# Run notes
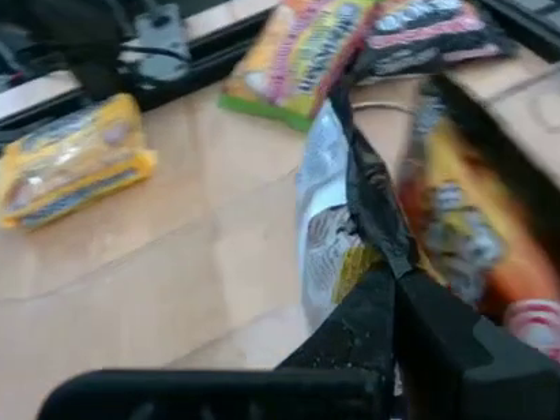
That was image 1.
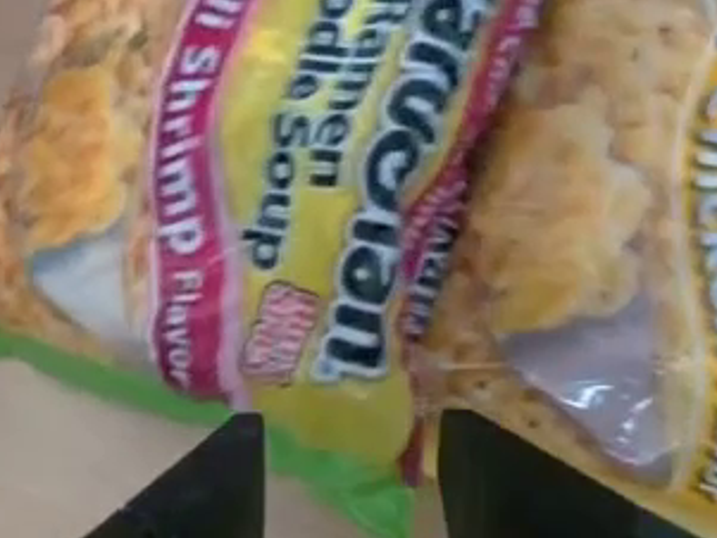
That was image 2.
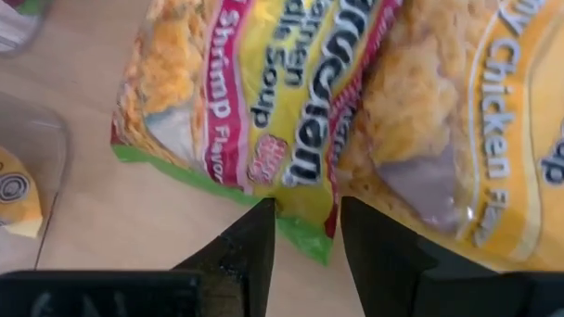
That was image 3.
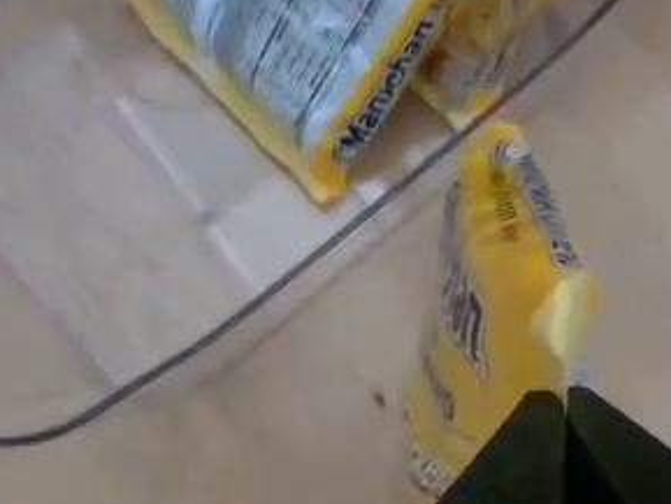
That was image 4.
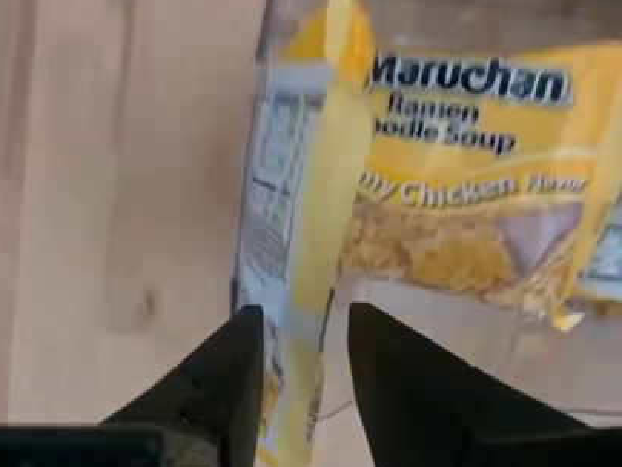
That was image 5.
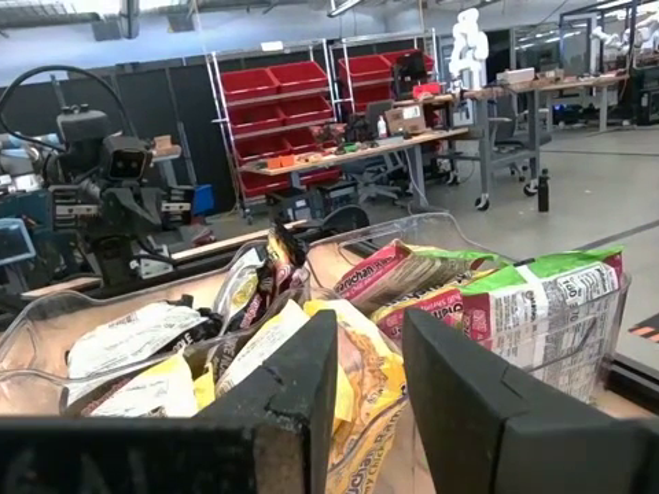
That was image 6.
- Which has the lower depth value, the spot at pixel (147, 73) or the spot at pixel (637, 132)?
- The spot at pixel (147, 73).
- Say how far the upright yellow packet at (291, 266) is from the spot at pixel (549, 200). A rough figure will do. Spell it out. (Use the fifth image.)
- One hundred thirty-nine millimetres.
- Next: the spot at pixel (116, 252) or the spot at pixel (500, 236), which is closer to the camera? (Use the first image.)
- The spot at pixel (500, 236).
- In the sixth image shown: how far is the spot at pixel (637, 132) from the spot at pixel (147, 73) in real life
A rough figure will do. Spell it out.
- Five thousand seven hundred thirty-four millimetres.
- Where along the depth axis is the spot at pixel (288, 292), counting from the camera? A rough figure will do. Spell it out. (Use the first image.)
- Two hundred eighty millimetres.
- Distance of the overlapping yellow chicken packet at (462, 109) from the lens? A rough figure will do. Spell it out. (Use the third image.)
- Ninety-seven millimetres.
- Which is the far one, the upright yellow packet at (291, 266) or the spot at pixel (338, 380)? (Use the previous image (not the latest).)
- The spot at pixel (338, 380).
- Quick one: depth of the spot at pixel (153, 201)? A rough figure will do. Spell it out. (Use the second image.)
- One hundred thirty-eight millimetres.
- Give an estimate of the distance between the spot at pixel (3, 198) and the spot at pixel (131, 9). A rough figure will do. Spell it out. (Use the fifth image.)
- One hundred eighteen millimetres.
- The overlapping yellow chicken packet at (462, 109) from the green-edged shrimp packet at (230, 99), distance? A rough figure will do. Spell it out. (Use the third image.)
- Seventy-seven millimetres.
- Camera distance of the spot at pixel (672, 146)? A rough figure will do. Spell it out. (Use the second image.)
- One hundred thirty-five millimetres.
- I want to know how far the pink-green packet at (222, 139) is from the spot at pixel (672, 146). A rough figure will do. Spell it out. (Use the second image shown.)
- Seventy-six millimetres.
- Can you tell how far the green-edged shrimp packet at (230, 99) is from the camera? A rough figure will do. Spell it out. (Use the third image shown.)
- One hundred six millimetres.
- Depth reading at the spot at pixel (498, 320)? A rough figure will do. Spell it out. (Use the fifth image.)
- Two hundred ninety-eight millimetres.
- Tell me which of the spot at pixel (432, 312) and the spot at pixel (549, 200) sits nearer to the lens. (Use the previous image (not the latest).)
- The spot at pixel (549, 200).
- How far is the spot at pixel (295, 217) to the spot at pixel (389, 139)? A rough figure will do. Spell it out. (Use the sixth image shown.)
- One thousand one hundred forty-three millimetres.
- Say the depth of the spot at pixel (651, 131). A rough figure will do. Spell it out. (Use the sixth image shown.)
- Five thousand four hundred thirty-seven millimetres.
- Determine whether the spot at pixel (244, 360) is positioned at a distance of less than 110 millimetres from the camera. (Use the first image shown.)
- No.
